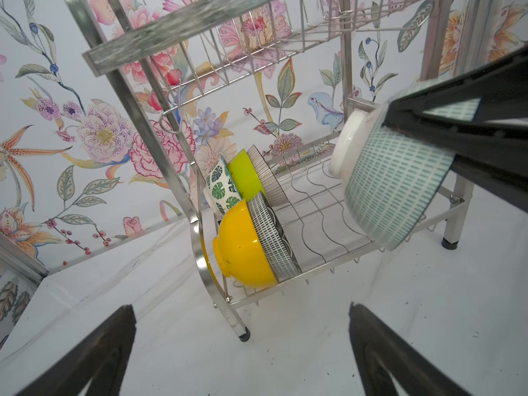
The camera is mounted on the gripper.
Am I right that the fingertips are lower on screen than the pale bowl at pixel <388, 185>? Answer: yes
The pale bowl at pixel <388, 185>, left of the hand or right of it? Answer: right
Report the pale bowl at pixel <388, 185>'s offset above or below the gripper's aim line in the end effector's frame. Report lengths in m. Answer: up by 0.035 meters
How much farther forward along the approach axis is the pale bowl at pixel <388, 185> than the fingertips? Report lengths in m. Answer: 0.051 meters
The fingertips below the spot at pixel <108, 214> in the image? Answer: yes
